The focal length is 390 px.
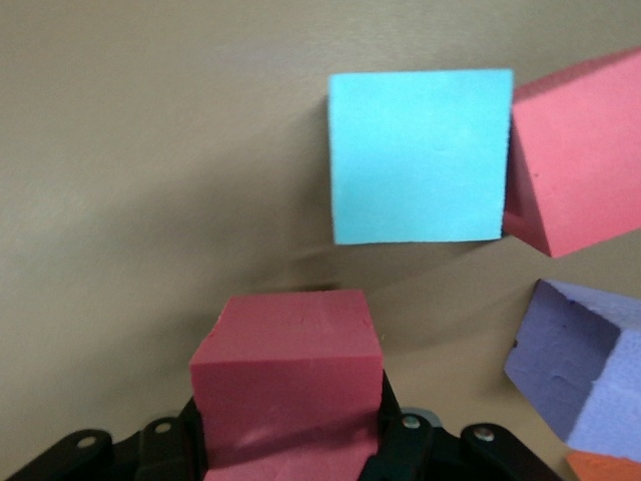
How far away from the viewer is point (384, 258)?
20.1 centimetres

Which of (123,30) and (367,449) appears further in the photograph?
(123,30)

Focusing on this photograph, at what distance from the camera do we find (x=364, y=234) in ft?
0.461

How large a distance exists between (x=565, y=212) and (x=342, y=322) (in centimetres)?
8.8

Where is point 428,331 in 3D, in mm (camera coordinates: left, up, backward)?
(-58, -49, -212)

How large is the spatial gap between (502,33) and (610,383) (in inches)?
6.09

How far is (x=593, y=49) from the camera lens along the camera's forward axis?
174 millimetres

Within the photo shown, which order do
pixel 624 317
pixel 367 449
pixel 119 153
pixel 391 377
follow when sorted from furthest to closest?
pixel 391 377 → pixel 119 153 → pixel 624 317 → pixel 367 449

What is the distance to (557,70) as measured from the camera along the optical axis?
0.176m

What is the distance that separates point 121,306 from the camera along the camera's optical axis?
20.9cm

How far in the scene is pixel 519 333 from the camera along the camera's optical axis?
208 millimetres

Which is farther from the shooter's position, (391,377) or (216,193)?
(391,377)

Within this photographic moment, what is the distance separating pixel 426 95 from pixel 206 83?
0.343 feet

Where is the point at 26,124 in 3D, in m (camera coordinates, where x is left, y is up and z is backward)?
(0.142, 0.056, -0.183)

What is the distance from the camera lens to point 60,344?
0.215 m

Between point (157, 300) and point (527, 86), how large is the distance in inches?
8.09

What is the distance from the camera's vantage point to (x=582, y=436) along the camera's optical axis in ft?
0.520

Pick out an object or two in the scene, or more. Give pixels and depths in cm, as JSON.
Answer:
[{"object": "red block", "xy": [285, 381], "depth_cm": 11.7}, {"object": "purple block", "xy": [581, 372], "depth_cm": 16.1}, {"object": "orange block", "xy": [601, 466], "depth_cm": 22.1}]
